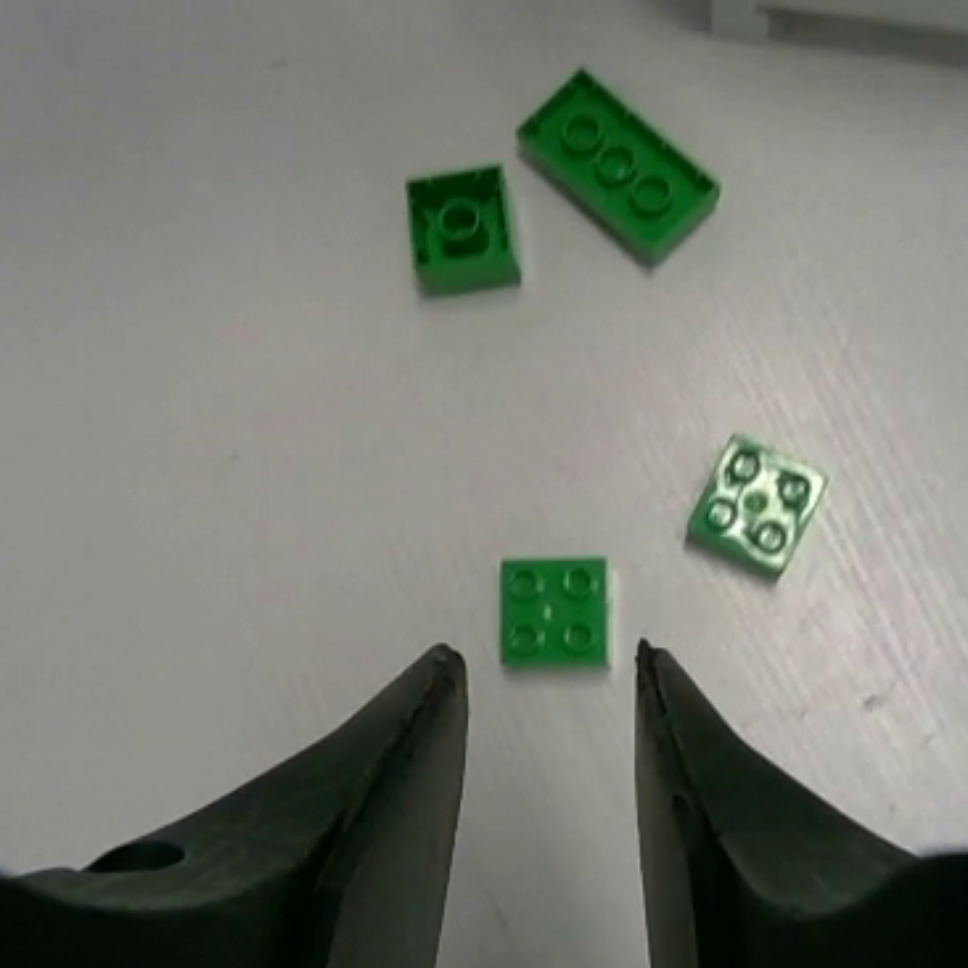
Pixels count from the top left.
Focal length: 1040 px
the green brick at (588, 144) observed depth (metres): 0.337
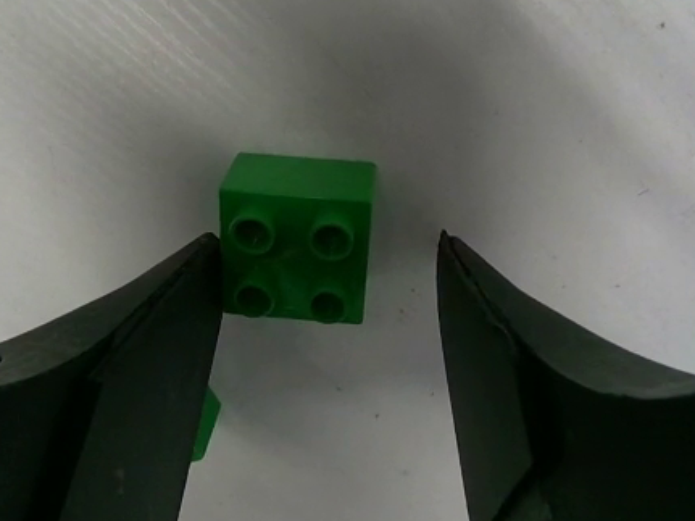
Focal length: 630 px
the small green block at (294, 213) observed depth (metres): 0.130
